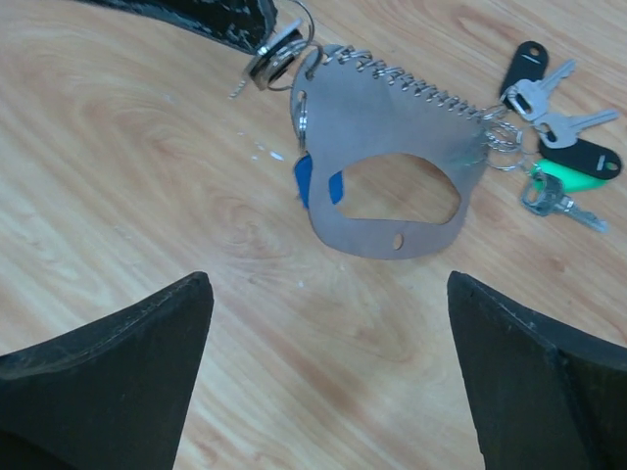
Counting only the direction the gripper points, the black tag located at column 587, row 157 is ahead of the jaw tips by 11.3 cm.
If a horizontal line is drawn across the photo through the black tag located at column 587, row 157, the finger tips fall below it.
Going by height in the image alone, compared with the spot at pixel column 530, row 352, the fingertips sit higher.
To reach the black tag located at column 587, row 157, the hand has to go right.
